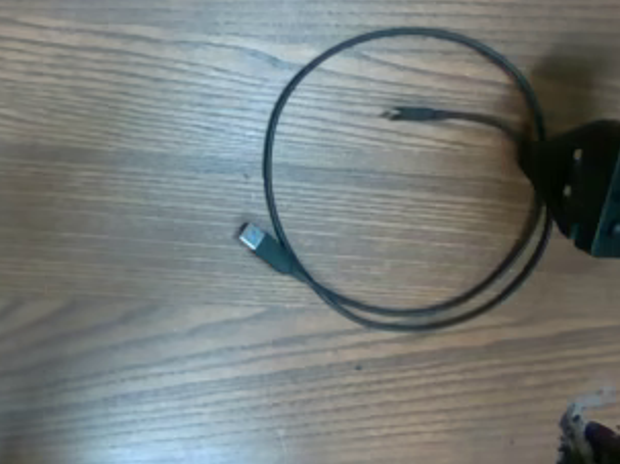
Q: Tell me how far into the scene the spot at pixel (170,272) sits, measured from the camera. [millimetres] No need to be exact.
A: 400
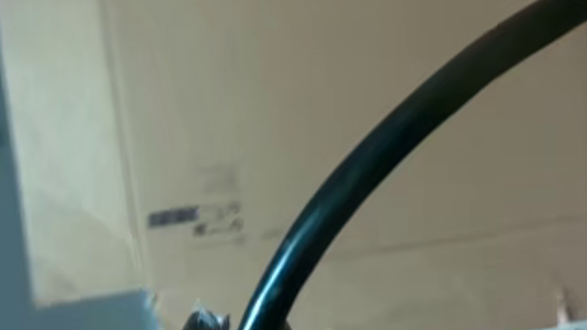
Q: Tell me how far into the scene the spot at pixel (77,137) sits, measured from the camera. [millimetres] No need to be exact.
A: 826
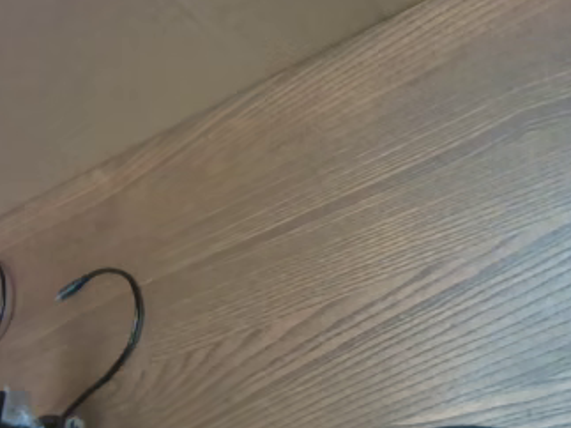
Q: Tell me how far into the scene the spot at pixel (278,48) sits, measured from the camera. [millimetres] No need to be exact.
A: 595
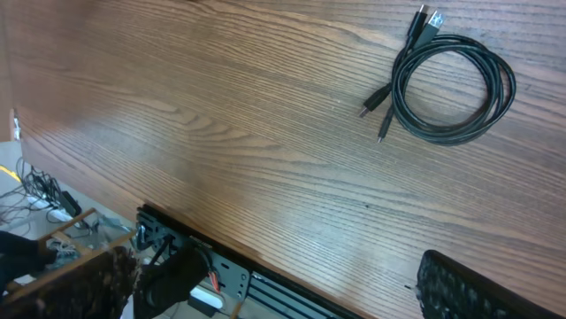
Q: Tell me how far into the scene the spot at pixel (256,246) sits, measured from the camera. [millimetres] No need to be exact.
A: 459
